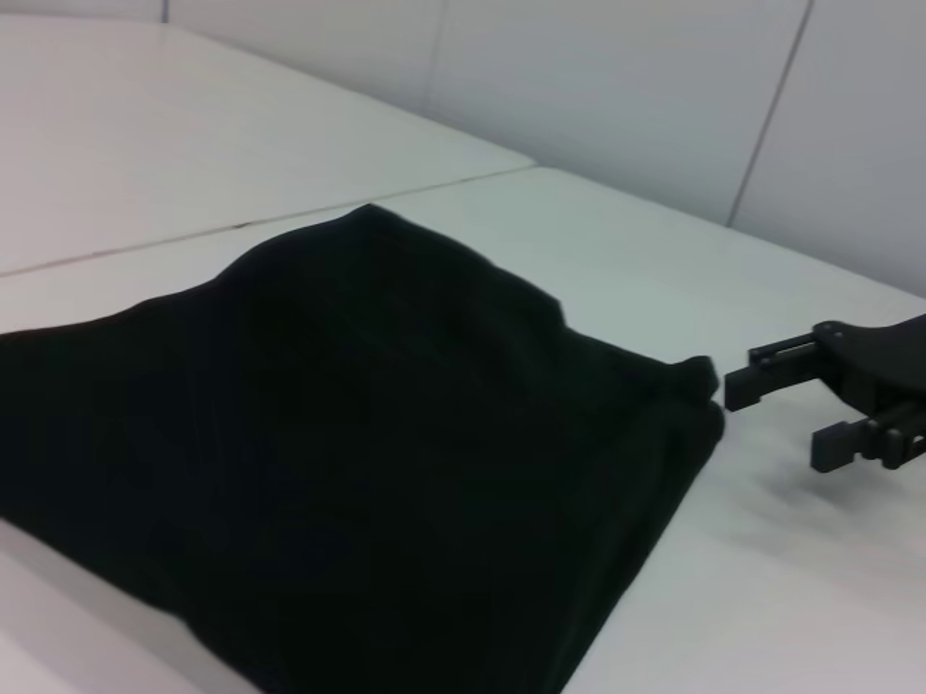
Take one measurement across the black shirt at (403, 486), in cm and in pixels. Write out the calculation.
Real size ~ 26.8 cm
Endpoints: (57, 326), (626, 590)
Size in pixels = sqrt((626 - 57)**2 + (590 - 326)**2) = 627 px
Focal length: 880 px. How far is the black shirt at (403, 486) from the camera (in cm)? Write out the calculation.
Distance = focal length * real size / size in pixels = 880 * 26.8 / 627 = 37.6 cm
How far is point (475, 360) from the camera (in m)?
0.459
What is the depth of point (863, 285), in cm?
77.9
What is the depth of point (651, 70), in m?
0.864
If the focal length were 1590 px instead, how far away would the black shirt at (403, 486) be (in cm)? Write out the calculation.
Distance = focal length * real size / size in pixels = 1590 * 26.8 / 627 = 68.0 cm
